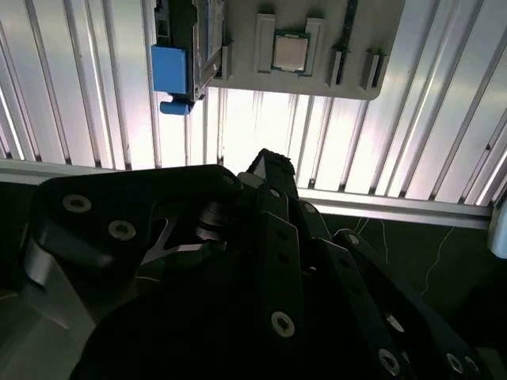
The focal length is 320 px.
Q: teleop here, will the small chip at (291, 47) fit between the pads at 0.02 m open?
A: no
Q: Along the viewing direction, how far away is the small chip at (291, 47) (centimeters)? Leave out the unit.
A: 30.9
